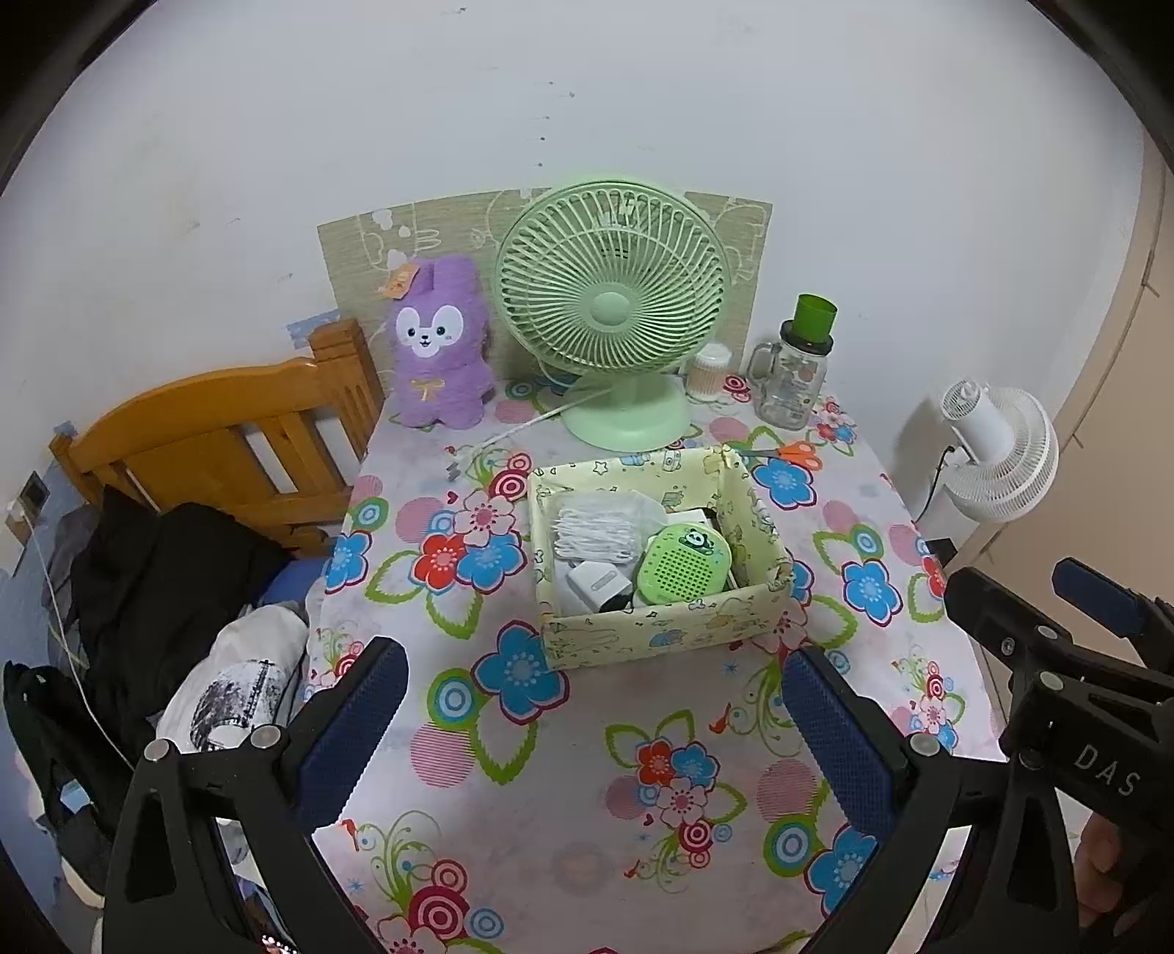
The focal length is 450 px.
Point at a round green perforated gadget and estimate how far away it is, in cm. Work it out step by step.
Pixel: (687, 566)
Endpoints: (640, 563), (731, 563)
Size in the image = 731 - 640 = 91 px
Actual size ≈ 8.2 cm
Distance from the camera = focal length · actual size / size in the image = 450 · 8.2 / 91 = 40.5 cm
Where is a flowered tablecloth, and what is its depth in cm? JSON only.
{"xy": [514, 771], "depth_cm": 31.7}
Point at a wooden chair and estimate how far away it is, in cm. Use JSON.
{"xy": [221, 456], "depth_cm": 62.4}
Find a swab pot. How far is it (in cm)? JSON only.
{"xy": [712, 371], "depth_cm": 57.9}
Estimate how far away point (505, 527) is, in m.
0.474
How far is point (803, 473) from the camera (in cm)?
52.8
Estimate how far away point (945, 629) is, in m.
0.381
